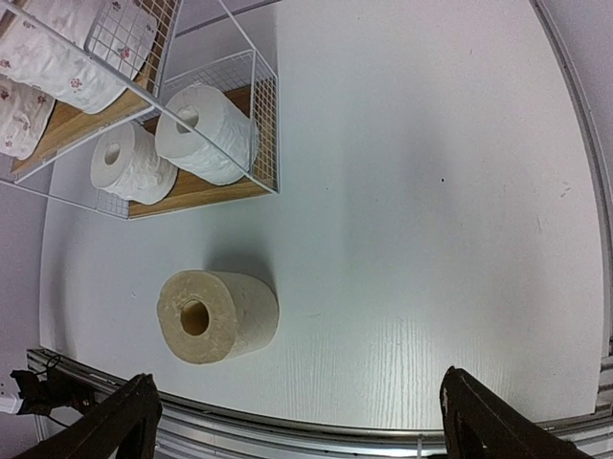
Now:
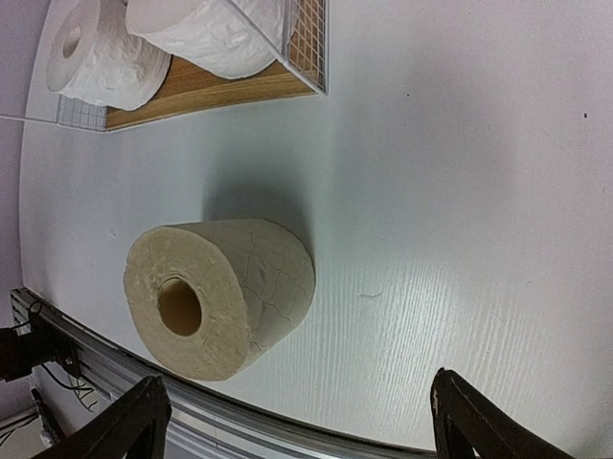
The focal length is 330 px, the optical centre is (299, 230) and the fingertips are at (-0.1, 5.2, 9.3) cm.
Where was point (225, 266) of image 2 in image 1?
[223, 288]
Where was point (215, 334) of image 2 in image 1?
[217, 329]
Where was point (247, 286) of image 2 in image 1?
[235, 298]
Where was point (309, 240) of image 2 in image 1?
[273, 284]
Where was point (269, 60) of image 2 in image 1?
[241, 174]
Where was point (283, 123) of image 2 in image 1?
[253, 212]
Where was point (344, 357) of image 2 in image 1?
[302, 361]
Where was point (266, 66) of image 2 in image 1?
[240, 177]
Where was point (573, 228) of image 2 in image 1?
[443, 253]
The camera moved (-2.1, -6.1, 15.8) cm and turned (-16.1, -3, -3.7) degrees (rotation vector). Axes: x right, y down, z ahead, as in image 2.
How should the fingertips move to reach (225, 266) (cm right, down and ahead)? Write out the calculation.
Same point in image 1: (223, 288)
Lens distortion: small
With the camera's turn undone = (223, 288) rotated by (16.1, 3, 3.7) degrees = (241, 190)
Disparity in y = 190 - 266 = -76 px
Pixels from centre = 190 - 230 = -40 px
Depth = (focal length * move down - pixels from centre * move ahead) / disparity = (330 * (-6.1) - (-40) * 15.8) / (-76) = (-2013 - (-632)) / (-76) = -1381 / (-76) = 18.2 cm
Right of the camera: about -4.2 cm
Down from the camera: about 2.1 cm
Offset = (right, down, depth) - fingertips = (-4.2, 2.1, 18.2) - (-0.1, 5.2, 9.3) = (-4.1, -3.1, 8.9) cm
Between the fingers? no
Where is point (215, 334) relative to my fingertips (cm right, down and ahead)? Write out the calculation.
Same point in image 1: (217, 329)
Lens distortion: small
With the camera's turn undone = (217, 329) rotated by (16.1, 3, 3.7) degrees = (235, 228)
Disparity in y = 228 - 334 = -106 px
Pixels from centre = 228 - 230 = -2 px
Depth = (focal length * move down - pixels from centre * move ahead) / disparity = (330 * (-6.1) - (-2) * 15.8) / (-106) = (-2013 - (-31.6)) / (-106) = -1981.4 / (-106) = 18.7 cm
Right of the camera: about -5.0 cm
Down from the camera: about 6.2 cm
Offset = (right, down, depth) - fingertips = (-5.0, 6.2, 18.7) - (-0.1, 5.2, 9.3) = (-4.9, 1.0, 9.4) cm
Between the fingers? no
